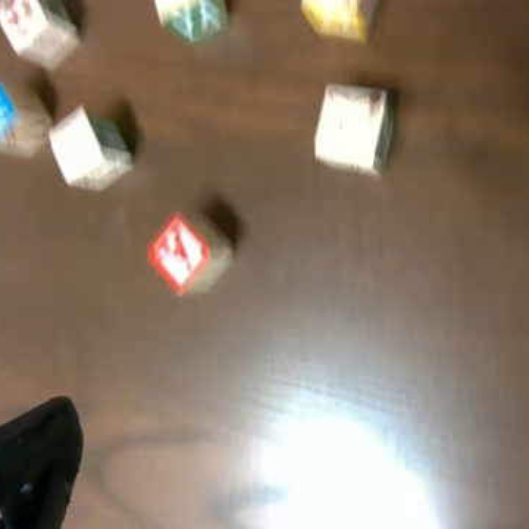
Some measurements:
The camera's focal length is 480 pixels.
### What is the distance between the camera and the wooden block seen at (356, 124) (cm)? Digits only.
22.7

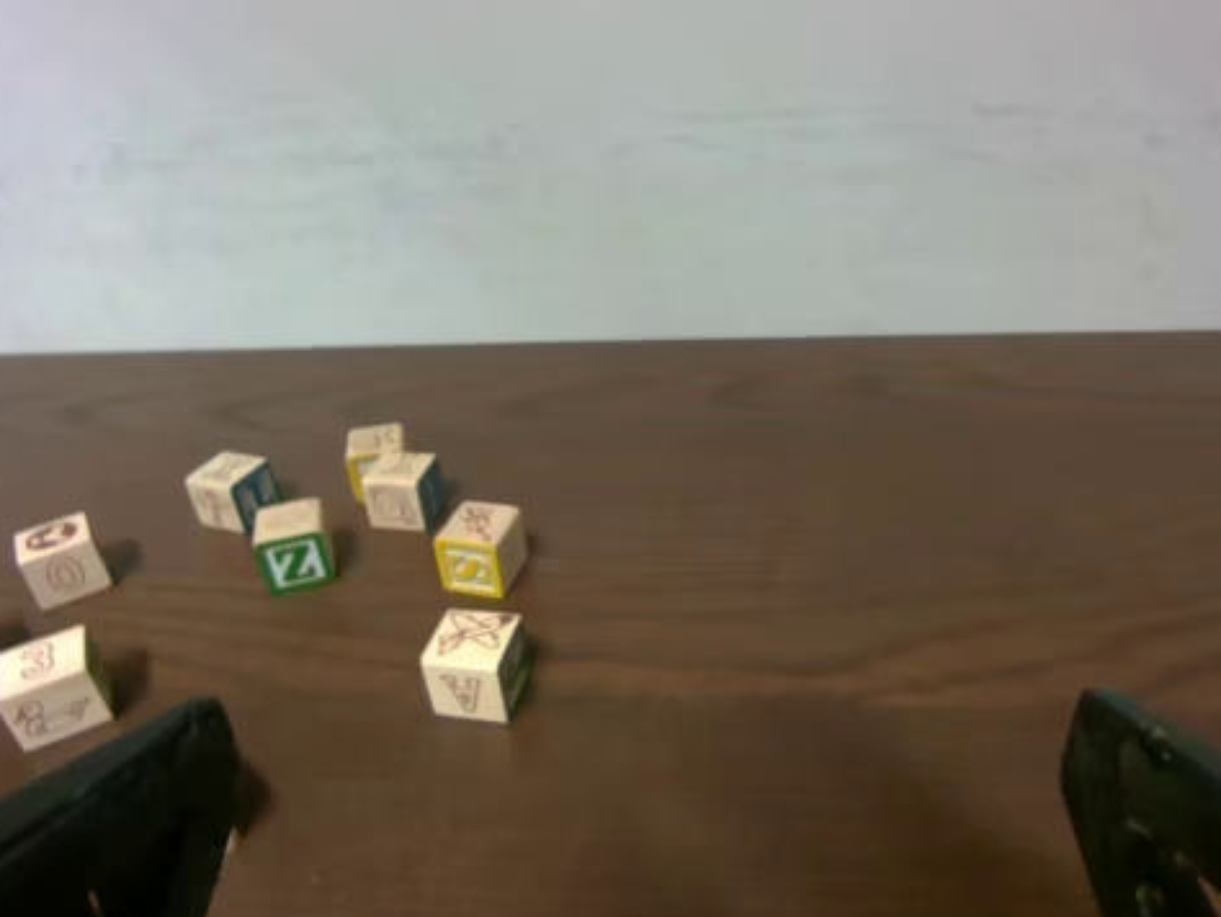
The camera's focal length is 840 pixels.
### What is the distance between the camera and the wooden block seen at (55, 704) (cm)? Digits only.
30.7

